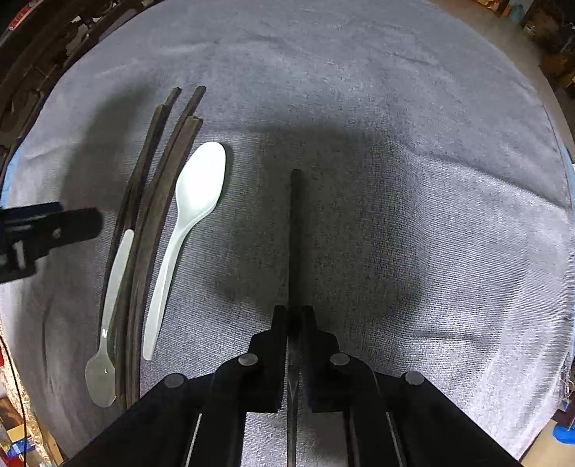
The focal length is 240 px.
the grey cloth at (404, 111) depth	0.170 m.
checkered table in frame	No.
